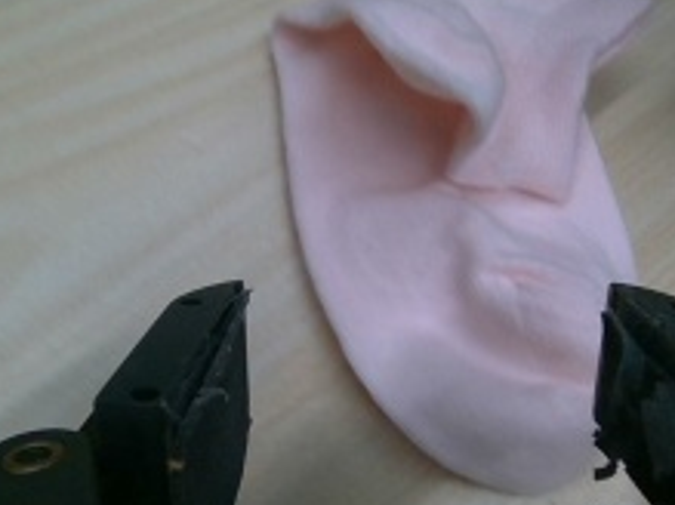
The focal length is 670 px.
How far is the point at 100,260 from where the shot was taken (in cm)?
13.5

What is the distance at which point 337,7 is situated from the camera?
16.0 cm

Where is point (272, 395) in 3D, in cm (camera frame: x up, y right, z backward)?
(-2.8, -1.2, -12.9)

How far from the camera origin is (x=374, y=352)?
13.3 centimetres

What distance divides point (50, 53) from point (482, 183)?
0.335 ft

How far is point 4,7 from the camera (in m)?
0.158

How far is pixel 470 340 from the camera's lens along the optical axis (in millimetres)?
134

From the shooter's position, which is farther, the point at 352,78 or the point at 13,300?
the point at 352,78

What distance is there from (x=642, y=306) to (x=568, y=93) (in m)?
0.088

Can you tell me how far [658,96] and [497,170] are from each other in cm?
6.4

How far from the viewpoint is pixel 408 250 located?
148mm

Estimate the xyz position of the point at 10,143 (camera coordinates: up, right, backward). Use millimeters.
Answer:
(23, -68, -143)

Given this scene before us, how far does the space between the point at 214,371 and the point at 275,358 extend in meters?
0.050

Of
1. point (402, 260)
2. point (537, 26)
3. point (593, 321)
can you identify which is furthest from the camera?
point (537, 26)

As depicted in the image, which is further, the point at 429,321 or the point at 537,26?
the point at 537,26

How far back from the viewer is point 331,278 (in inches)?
5.57

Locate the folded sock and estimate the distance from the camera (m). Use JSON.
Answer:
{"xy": [470, 254], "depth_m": 0.142}

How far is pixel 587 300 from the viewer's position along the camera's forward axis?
0.126 metres
